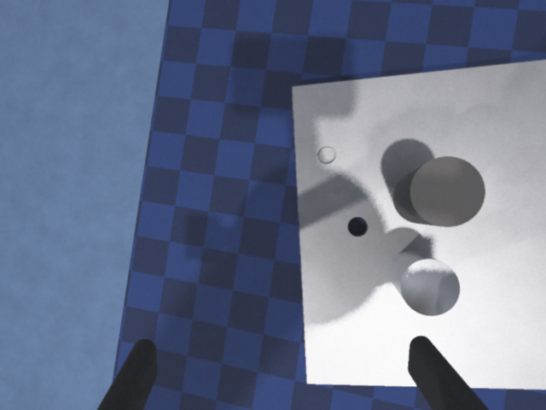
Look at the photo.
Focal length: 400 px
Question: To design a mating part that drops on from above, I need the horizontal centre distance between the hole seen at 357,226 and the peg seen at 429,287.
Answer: 3.7 cm

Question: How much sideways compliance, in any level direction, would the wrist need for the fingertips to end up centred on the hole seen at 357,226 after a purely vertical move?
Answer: 5.1 cm

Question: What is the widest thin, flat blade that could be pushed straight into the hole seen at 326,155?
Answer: 1.0 cm

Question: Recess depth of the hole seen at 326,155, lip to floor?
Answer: 0.5 cm

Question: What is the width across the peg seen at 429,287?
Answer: 2.4 cm

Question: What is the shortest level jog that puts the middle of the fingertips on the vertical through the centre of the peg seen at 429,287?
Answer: 5.8 cm

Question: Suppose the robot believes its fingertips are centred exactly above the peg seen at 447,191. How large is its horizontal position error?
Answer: 8.3 cm

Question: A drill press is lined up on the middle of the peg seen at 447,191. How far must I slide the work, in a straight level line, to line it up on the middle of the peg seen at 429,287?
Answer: 3.9 cm

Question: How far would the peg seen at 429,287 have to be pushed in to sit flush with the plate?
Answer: 4.3 cm

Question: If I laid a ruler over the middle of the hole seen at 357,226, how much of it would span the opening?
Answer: 1.1 cm

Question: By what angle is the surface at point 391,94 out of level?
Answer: 0°

